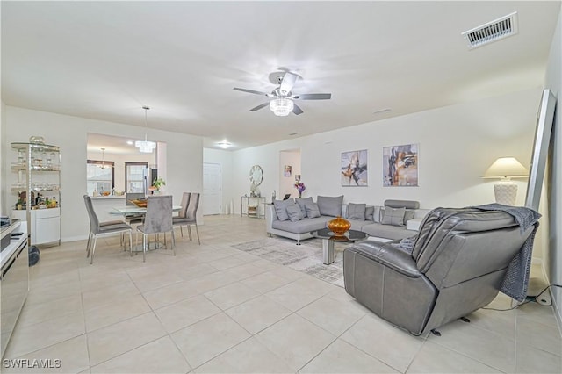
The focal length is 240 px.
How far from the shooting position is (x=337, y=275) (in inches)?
121

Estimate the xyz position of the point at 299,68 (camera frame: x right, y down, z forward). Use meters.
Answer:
(0.22, -1.41, 2.86)

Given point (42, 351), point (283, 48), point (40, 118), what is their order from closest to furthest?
point (42, 351)
point (283, 48)
point (40, 118)

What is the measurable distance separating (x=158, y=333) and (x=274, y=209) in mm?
3534

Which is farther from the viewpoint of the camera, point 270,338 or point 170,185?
point 170,185

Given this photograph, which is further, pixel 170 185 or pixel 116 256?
pixel 170 185

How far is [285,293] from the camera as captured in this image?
255 centimetres

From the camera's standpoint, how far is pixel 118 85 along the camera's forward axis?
3.37m

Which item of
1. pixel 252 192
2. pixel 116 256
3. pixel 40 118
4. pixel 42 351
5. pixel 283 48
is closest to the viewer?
pixel 42 351

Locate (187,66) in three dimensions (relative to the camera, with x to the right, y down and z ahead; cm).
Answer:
(-110, -142, 282)

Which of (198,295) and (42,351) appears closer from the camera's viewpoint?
(42,351)

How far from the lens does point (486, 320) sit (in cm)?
206

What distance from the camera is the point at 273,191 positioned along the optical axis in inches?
317

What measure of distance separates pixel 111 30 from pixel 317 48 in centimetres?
194

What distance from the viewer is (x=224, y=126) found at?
5.75 m

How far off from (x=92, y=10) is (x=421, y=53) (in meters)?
3.07

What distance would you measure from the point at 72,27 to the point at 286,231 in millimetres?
4147

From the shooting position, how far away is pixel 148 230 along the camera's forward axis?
149 inches

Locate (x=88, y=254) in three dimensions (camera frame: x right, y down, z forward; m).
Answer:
(-3.12, 1.09, 3.86)

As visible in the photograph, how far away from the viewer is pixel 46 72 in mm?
2990

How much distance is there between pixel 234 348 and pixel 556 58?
3804 mm

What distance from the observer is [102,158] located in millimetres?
9211

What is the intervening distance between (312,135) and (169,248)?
457cm
